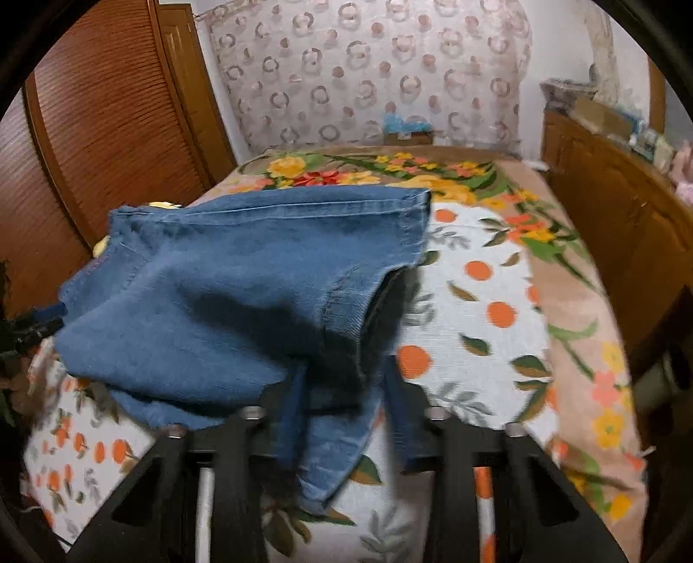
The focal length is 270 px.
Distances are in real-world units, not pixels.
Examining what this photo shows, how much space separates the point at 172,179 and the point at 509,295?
1313mm

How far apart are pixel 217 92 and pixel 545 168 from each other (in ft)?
8.175

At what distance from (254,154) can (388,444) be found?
7.862 feet

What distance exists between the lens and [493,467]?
6.4 cm

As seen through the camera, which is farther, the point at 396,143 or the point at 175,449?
the point at 396,143

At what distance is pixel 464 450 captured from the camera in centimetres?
6.0

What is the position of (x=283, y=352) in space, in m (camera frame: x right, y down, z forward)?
(-0.028, 0.026, 0.124)

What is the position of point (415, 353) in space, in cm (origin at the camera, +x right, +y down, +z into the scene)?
(4.0, 3.2, 14.7)

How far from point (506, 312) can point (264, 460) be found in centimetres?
15.9

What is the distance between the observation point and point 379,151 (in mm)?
1138

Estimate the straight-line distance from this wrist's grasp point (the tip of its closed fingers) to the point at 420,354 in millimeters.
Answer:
45

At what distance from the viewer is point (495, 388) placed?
0.402 ft

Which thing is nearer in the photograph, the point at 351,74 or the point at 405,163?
the point at 405,163

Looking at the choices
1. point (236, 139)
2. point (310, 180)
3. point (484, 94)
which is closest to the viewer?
point (310, 180)

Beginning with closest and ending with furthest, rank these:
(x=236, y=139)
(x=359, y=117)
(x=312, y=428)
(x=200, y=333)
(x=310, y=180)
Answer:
(x=312, y=428)
(x=200, y=333)
(x=310, y=180)
(x=359, y=117)
(x=236, y=139)

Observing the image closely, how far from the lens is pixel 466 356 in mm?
139

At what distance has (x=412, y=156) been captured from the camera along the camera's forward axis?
1.056 meters

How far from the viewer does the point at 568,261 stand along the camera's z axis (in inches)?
19.48

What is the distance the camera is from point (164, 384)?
12.0 centimetres

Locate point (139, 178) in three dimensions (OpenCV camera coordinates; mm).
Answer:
(-833, -481, 793)

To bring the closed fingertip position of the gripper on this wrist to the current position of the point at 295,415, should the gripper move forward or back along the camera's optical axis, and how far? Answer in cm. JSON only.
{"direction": "back", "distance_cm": 4.6}

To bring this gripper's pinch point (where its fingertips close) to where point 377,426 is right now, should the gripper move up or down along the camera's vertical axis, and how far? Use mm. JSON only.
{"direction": "down", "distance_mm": 26}

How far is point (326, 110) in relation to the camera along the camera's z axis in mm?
1598

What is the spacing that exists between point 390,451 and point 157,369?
0.437 ft

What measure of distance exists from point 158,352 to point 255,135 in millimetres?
2257

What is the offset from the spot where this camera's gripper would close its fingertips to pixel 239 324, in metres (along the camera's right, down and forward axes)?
(-0.056, -0.022, 0.005)

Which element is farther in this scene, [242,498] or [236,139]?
[236,139]
